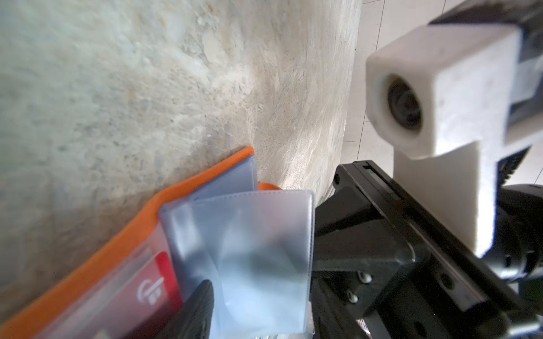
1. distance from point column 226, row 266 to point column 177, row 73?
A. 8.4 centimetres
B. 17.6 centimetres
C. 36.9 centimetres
A
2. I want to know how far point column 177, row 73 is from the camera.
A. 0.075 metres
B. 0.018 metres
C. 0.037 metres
A
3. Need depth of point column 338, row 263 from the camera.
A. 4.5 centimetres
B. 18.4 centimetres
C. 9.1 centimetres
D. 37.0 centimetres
C
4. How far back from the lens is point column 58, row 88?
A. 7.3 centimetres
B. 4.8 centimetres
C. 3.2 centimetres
B
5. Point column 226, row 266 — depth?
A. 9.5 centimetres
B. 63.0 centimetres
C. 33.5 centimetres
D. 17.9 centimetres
A
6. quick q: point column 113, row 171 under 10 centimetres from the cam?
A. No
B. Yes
B
